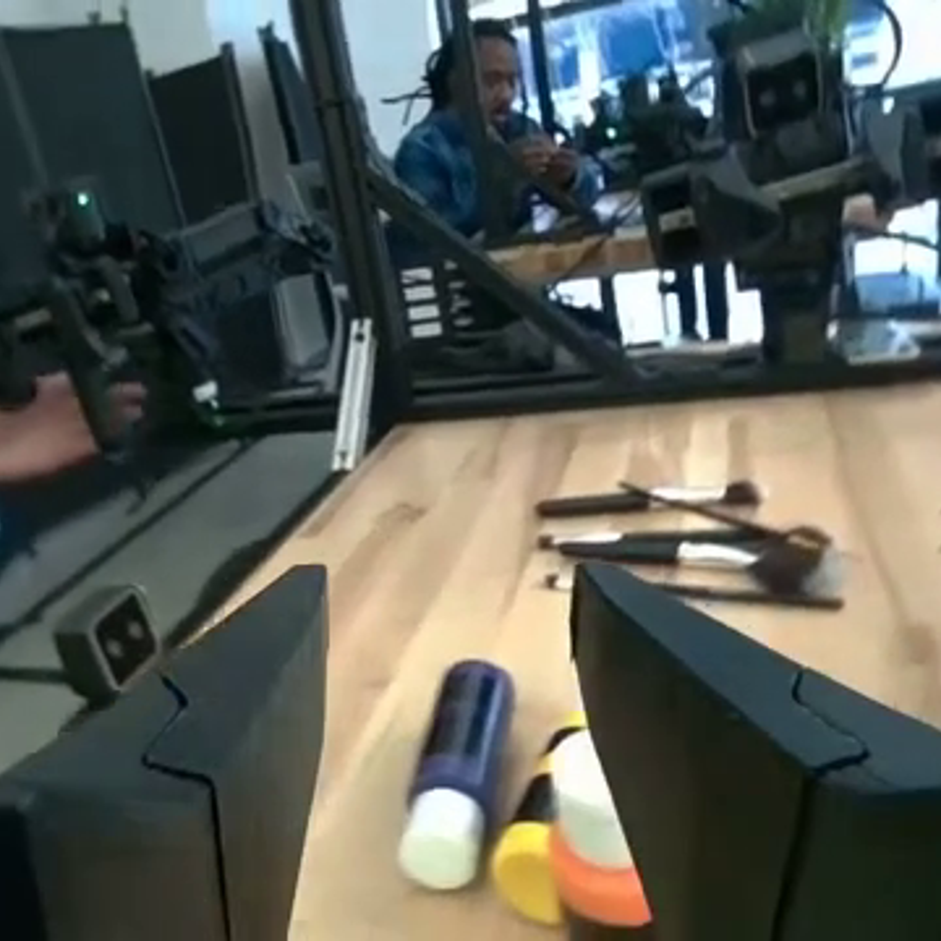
Based on this wrist cam shot, is the yellow-and-black tube left of where the TCP is now? -> No.
how much up/down does the arm need to go, in the gripper's frame, to face the yellow-and-black tube straight on
Use inches. Use a full sentence. -> From the hand camera's perspective, the yellow-and-black tube is offset from the gripper centerline by 6.6 in down.
How far does the hand need to go straight ahead to be even with the yellow-and-black tube? Use inches. Use a full sentence. -> The approach depth from the fingertips to the yellow-and-black tube is about 4.6 in.
Give the along-axis distance from the fingertip plane to the white cap near column 440, row 840. Use inches. Use a full sentence. -> Counting only the direction the gripper points, the white cap near column 440, row 840 is ahead of the jaw tips by 5.2 in.
